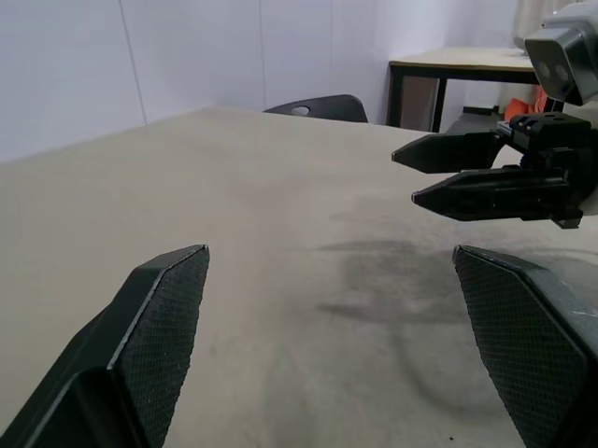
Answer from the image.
**Question:** Tell me if point 311,212 is nearer to the camera than 630 millimetres. Yes or no?
**Answer:** Yes

**Question:** Tell me if point 457,209 is nearer to the camera than 300 millimetres. Yes or no?
**Answer:** Yes

**Question:** Tell me if point 520,421 is nearer to the camera than 100 millimetres. Yes or no?
**Answer:** Yes

**Question:** Tell me if point 296,345 is nearer to the camera than 300 millimetres. Yes or no?
**Answer:** Yes

**Question:** Tell me if point 330,311 is nearer to the camera than 100 millimetres. Yes or no?
**Answer:** No

**Question:** Tell me if point 263,238 is nearer to the camera than 180 millimetres. Yes or no?
**Answer:** No

